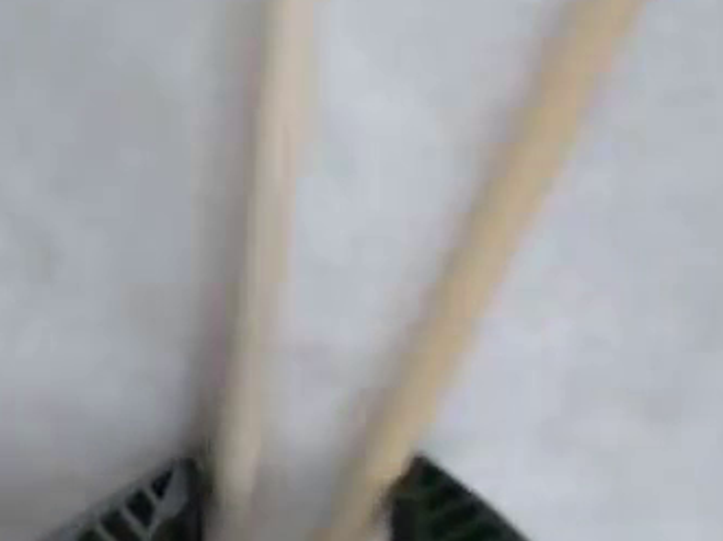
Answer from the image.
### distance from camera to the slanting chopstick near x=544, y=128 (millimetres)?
113mm.

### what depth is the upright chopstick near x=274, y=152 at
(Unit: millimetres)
109mm.

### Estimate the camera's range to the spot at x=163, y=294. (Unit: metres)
0.116m.

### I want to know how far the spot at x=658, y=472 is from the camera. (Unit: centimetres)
14.4cm.

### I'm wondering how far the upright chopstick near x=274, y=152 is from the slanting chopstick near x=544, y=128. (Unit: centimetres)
3.0cm.

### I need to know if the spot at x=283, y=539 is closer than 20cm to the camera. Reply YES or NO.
YES.

